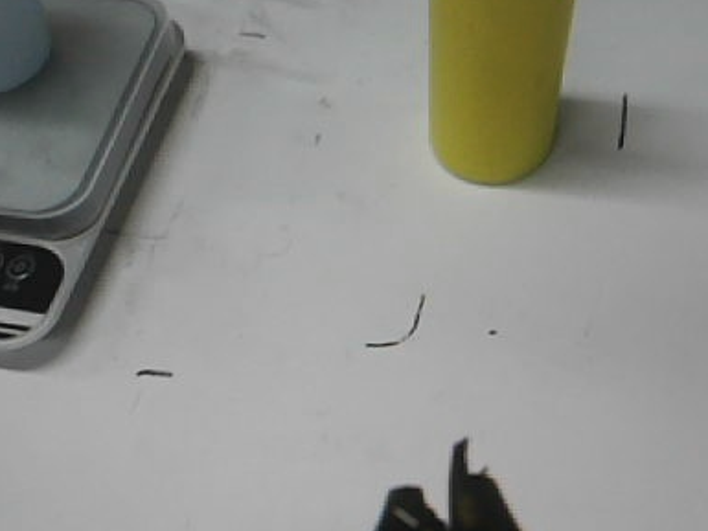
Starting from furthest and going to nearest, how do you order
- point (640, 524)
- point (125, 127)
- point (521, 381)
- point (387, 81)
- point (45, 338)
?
point (387, 81) → point (125, 127) → point (45, 338) → point (521, 381) → point (640, 524)

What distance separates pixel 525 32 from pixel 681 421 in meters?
0.17

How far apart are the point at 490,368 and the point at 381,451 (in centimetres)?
6.1

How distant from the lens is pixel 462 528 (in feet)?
0.32

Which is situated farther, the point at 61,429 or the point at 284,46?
the point at 284,46

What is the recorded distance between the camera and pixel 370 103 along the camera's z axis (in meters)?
0.49

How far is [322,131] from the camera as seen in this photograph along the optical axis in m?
0.48

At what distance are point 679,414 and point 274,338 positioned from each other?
179 mm

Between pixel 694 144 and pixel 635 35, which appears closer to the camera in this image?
pixel 694 144

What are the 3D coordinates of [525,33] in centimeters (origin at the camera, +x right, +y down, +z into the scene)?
(6.6, -8.9, 34.8)

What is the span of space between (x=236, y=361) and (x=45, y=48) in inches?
7.15

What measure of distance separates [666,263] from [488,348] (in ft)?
0.32

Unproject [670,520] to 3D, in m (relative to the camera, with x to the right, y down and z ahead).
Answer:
(0.124, 0.100, 0.344)

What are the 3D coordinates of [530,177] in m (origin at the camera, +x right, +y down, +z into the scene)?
(0.089, -0.044, 0.451)

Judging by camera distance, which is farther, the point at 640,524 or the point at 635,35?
the point at 635,35

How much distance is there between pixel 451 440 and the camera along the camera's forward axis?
372 mm

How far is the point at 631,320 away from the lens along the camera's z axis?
0.40 meters

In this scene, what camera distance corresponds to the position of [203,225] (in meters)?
0.45

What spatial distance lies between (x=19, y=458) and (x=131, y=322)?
0.07 m

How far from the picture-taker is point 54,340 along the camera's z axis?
0.42 m

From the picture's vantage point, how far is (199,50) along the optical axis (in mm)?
519

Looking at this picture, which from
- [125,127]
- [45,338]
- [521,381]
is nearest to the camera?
[521,381]

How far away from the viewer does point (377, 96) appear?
490 mm
